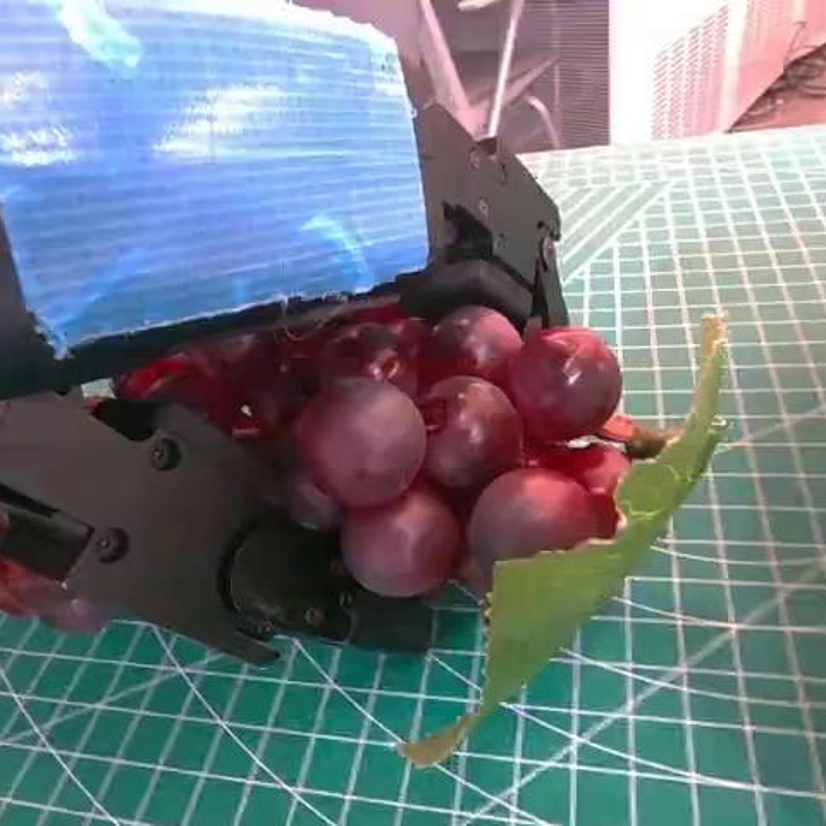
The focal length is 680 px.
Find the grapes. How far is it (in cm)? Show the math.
Location: (443, 439)
Endpoints: (472, 377), (472, 493)
Span in pixels = 493 − 377 = 116 px
Actual span ≈ 1.8 cm
Depth = focal length × actual span / span in pixels = 680 × 1.8 / 116 = 10.6 cm
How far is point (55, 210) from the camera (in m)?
0.055
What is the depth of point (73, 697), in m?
0.141
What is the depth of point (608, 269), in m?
0.232
